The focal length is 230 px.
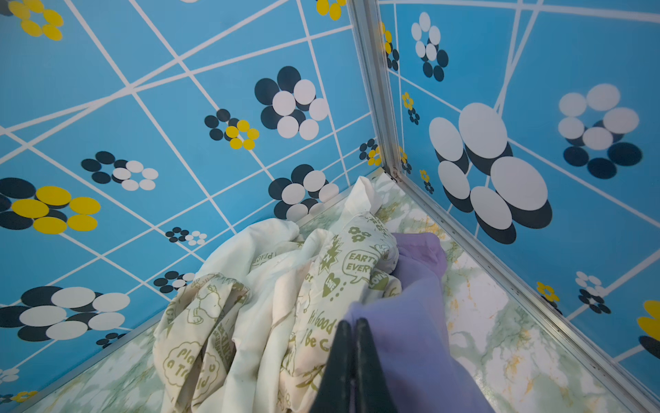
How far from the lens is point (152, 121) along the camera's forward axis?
1.127ft

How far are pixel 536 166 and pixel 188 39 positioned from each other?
1.540ft

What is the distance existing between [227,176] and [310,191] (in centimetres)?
18.3

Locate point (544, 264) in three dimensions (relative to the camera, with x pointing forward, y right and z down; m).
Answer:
(0.341, 0.291, 0.089)

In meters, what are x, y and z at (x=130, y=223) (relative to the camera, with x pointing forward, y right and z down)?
(0.409, -0.385, 0.038)

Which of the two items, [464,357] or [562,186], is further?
[464,357]

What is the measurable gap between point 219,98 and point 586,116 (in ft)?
1.48

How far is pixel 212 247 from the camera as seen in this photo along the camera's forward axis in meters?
0.52

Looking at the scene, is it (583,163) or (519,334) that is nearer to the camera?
(583,163)

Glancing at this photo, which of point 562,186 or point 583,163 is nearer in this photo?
point 583,163

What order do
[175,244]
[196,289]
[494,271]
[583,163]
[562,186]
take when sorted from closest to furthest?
[583,163] < [562,186] < [196,289] < [494,271] < [175,244]

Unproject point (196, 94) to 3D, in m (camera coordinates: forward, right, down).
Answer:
(0.349, -0.227, -0.151)

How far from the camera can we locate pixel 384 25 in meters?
0.37

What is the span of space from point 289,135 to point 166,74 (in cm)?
19.9

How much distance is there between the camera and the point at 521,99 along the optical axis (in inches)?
9.71

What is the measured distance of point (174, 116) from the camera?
35.2 cm

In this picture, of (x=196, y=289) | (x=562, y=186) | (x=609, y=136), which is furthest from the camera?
(x=196, y=289)

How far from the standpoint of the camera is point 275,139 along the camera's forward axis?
44.6 centimetres

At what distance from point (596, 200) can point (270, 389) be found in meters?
0.37

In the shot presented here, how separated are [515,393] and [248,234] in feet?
1.53

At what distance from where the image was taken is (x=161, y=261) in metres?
0.48

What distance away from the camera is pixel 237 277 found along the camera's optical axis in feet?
1.38

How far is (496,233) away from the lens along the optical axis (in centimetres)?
40.0
